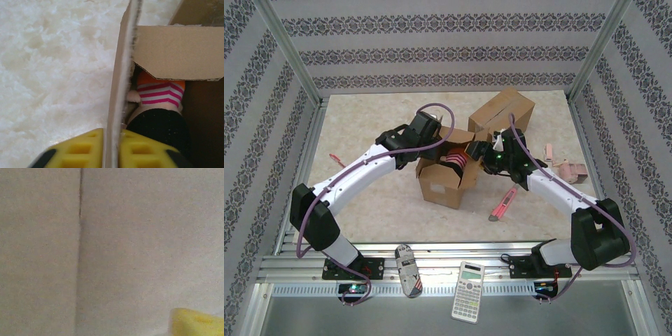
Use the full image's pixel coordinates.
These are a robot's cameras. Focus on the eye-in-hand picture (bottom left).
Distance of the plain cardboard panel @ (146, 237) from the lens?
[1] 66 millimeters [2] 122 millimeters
2

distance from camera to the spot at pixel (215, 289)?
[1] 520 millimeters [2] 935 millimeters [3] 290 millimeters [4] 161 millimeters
4

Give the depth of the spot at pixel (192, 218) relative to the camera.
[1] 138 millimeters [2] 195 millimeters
1

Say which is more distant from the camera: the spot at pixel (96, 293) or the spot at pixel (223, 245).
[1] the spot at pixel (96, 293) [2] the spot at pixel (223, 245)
2

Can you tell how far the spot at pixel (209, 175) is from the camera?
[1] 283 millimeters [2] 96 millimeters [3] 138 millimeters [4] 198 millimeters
3

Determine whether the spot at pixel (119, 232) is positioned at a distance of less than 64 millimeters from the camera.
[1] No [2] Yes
1

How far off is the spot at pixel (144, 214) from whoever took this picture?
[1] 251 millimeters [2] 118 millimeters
2

